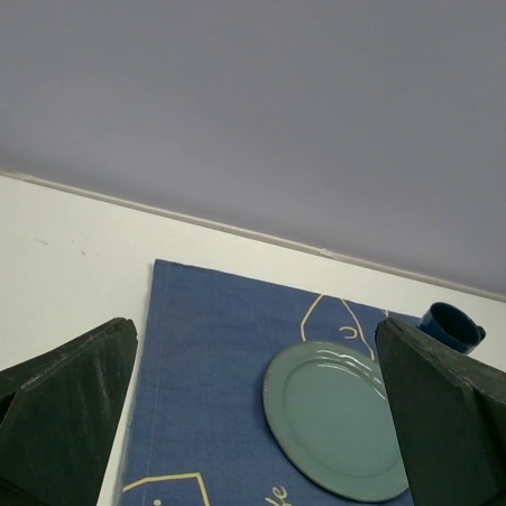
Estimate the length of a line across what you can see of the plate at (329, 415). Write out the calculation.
True size ≈ 20.4 cm
Opposite edges: (310, 343), (349, 497)
Size in the image = √((349 - 310)² + (497 - 343)²) = 159 px
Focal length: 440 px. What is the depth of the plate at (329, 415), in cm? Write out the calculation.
Depth = focal length · true size / size in the image = 440 · 20.4 / 159 = 56.5 cm
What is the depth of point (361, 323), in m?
0.711
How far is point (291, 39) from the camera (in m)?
0.611
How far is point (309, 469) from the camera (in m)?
0.471
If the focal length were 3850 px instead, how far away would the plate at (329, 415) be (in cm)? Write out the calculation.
Depth = focal length · true size / size in the image = 3850 · 20.4 / 159 = 494.0 cm
